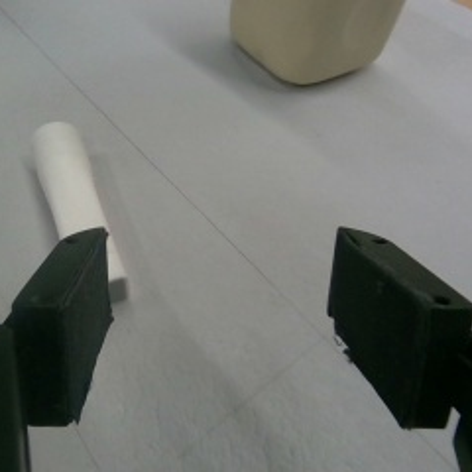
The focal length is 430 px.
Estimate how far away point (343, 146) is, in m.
0.230
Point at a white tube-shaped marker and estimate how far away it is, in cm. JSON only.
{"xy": [61, 162], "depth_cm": 18.4}
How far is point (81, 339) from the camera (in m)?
0.081
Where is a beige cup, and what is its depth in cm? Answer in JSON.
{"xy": [311, 38], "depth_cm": 22.7}
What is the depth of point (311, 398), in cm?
15.0
